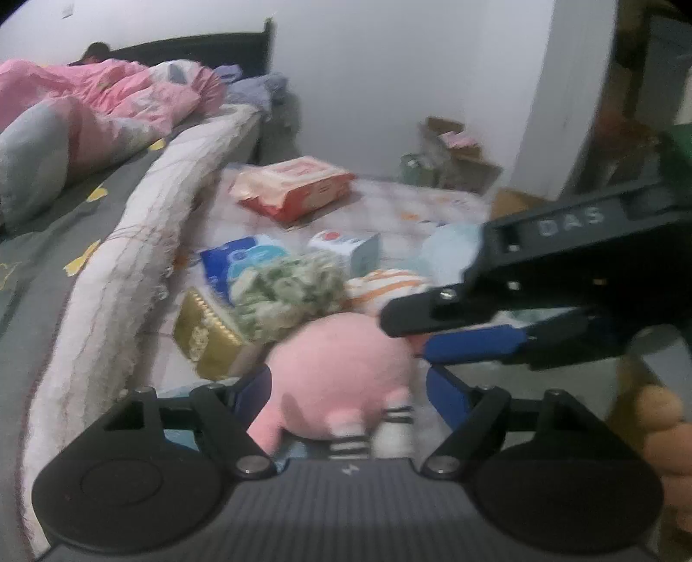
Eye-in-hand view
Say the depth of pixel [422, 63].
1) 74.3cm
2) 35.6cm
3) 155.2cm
3) 155.2cm
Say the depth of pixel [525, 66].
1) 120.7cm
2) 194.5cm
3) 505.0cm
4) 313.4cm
1) 120.7cm
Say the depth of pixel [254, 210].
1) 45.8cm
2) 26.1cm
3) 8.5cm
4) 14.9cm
1) 45.8cm
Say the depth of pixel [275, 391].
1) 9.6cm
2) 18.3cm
2) 18.3cm
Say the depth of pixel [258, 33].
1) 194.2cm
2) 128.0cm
2) 128.0cm
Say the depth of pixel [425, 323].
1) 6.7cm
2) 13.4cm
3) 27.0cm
2) 13.4cm
